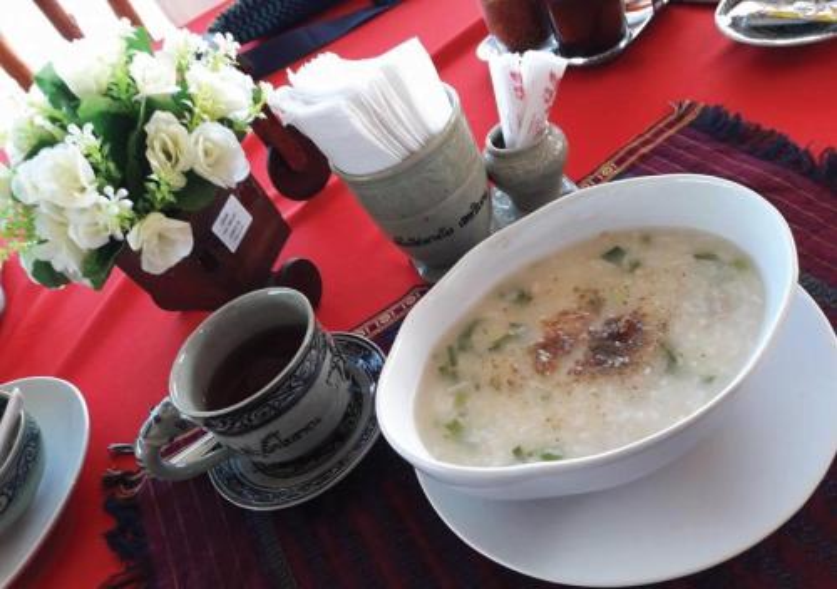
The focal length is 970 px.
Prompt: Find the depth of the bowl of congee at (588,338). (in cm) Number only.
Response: 42.1

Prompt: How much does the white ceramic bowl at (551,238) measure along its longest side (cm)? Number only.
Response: 19.2

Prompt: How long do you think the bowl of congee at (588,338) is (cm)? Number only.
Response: 19.1

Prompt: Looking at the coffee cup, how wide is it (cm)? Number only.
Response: 7.5

